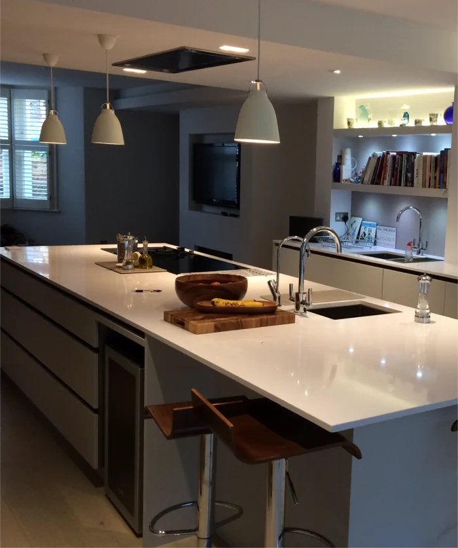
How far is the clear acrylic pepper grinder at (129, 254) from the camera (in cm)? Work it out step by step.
Edges: (128, 235), (128, 270)
Real size ≈ 22.0 cm
Size in the image = 270 - 235 = 35 px
Focal length ≈ 650 px
Distance = focal length * real size / size in the image = 650 * 22.0 / 35 = 408.6 cm
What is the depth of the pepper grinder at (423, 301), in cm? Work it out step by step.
Edges: (424, 274), (422, 322)
Real size ≈ 21.5 cm
Size in the image = sqrt((424 - 422)^2 + (322 - 274)^2) = 48 px
Distance = focal length * real size / size in the image = 650 * 21.5 / 48 = 291.1 cm
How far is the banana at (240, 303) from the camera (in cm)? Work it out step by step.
Edges: (211, 302), (263, 304)
Real size ≈ 22.2 cm
Size in the image = sqrt((263 - 211)^2 + (304 - 302)^2) = 52 px
Distance = focal length * real size / size in the image = 650 * 22.2 / 52 = 277.5 cm
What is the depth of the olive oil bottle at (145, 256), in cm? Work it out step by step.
Edges: (145, 238), (145, 268)
Real size ≈ 19.0 cm
Size in the image = 268 - 238 = 30 px
Distance = focal length * real size / size in the image = 650 * 19.0 / 30 = 411.7 cm
